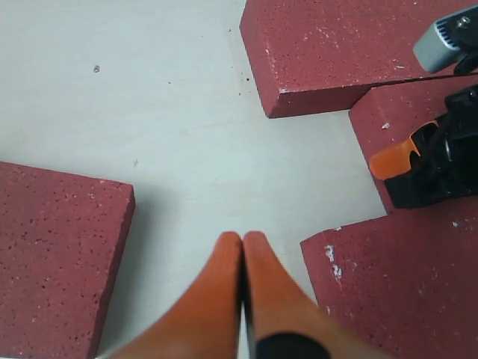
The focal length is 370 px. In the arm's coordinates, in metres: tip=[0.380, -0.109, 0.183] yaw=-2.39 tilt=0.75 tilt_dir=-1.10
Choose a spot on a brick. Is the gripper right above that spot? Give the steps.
Brick: pixel (65, 222)
Going straight down, the gripper lands at: (178, 284)
Error right in the image ≈ -0.083 m
Error up in the image ≈ 0.038 m
Image right, in the arm's axes = (cos(yaw), sin(yaw)) = (cos(-2.39), sin(-2.39)) = (-0.731, -0.683)
Image up, in the arm's axes = (-sin(yaw), cos(yaw)) = (0.683, -0.731)
Move = error right × image right + error up × image up = -0.083 × (-0.731, -0.683) + 0.038 × (0.683, -0.731) = (0.087, 0.029) m
New position = tip + move = (0.380, -0.109) + (0.087, 0.029) = (0.467, -0.080) m
Length of the move = √(0.087² + 0.029²) = 0.092 m
Lined up (within 0.02 m)? 0.092 ≥ 0.02, so no
